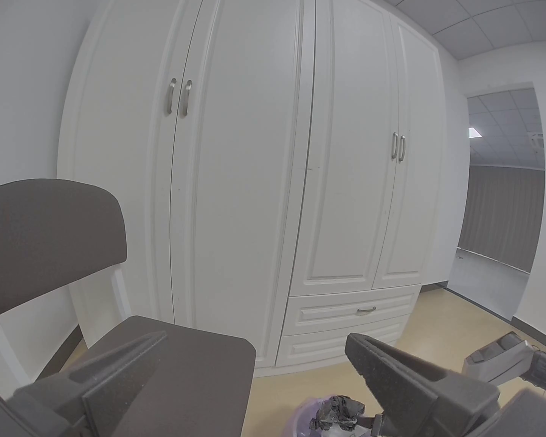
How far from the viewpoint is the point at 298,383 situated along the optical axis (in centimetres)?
70.2

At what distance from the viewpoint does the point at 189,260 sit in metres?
0.55

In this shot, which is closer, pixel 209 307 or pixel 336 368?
pixel 209 307

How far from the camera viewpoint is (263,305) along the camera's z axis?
0.65m

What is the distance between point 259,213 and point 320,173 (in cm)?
23.4

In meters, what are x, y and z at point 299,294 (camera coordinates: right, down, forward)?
(0.100, 0.273, 0.677)

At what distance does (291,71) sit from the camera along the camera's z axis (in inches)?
21.81

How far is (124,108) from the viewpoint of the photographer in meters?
0.44

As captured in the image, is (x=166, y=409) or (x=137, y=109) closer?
(x=166, y=409)

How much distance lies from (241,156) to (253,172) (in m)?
0.06

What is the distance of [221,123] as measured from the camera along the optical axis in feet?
1.72

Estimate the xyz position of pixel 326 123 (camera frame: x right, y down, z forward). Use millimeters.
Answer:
(176, -312, 611)

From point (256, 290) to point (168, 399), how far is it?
0.43m

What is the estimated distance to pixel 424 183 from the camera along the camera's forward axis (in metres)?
0.78

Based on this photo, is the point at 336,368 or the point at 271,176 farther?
the point at 336,368

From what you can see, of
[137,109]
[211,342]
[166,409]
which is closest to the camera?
[166,409]

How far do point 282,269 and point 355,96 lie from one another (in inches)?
26.19

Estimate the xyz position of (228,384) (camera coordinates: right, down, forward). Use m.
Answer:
(-0.079, 0.311, 0.284)

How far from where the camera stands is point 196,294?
1.879 ft

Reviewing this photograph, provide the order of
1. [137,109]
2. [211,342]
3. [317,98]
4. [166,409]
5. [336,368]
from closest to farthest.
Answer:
[166,409] → [211,342] → [137,109] → [317,98] → [336,368]

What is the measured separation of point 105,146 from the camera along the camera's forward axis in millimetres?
436

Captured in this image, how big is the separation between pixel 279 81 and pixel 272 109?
0.10 meters

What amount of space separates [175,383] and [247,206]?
0.48 meters
